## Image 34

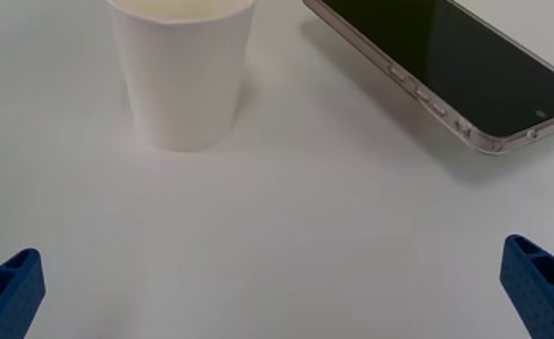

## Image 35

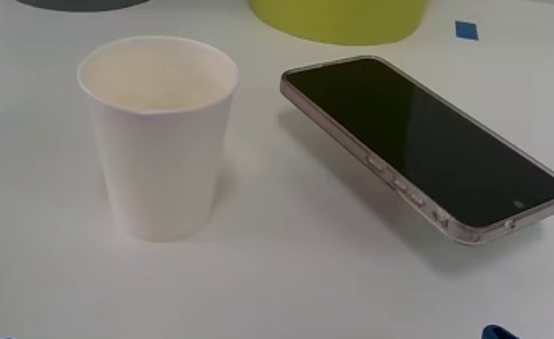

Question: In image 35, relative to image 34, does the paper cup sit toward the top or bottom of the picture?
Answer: Bottom

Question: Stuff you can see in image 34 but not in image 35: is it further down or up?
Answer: Down

